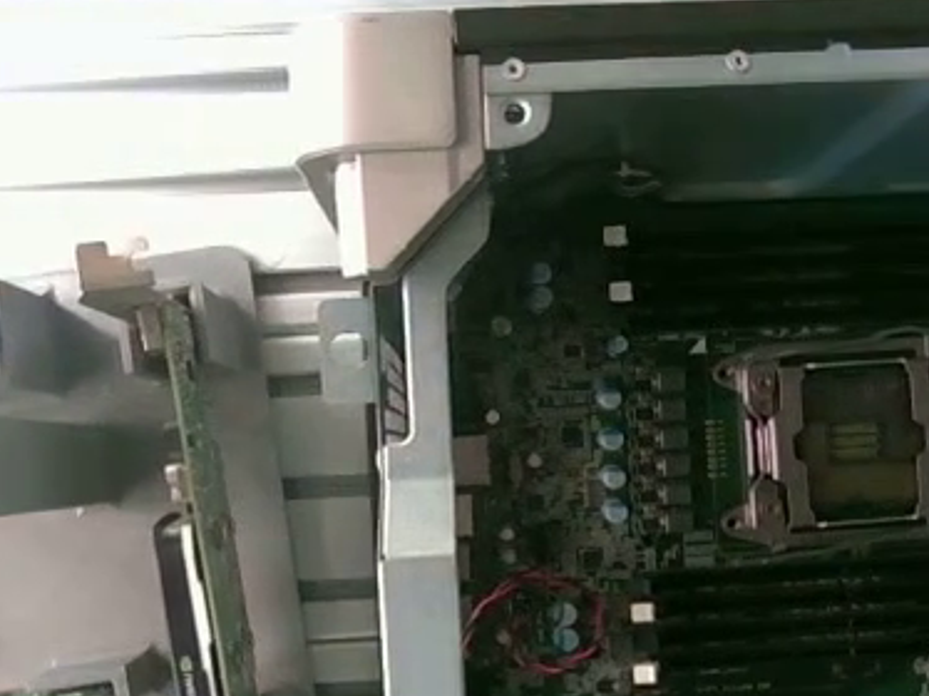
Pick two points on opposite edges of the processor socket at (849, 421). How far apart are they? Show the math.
Physical size ≈ 7.3 cm
Edges: (843, 342), (858, 538)
Size in the image = √((858 − 843)² + (538 − 342)²) = 197 px
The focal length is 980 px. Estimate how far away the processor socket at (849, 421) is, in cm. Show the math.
Depth = focal length × physical size / size in the image = 980 × 7.3 / 197 = 36.3 cm
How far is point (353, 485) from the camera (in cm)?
37.6
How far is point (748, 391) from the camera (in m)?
0.359
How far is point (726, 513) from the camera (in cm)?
36.1
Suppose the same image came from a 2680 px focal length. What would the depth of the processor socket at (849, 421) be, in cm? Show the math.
Depth = focal length × physical size / size in the image = 2680 × 7.3 / 197 = 99.3 cm
